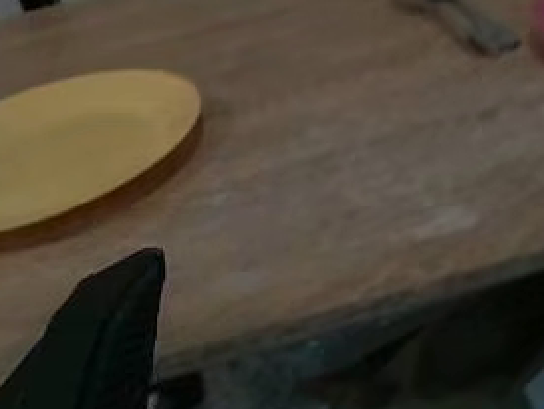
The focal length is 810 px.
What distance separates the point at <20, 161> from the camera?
51.8 cm

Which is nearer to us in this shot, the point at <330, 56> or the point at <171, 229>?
the point at <171, 229>

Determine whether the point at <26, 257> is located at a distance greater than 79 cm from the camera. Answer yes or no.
no

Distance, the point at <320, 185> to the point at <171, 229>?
7.6 cm

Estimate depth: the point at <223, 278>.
34.4 cm

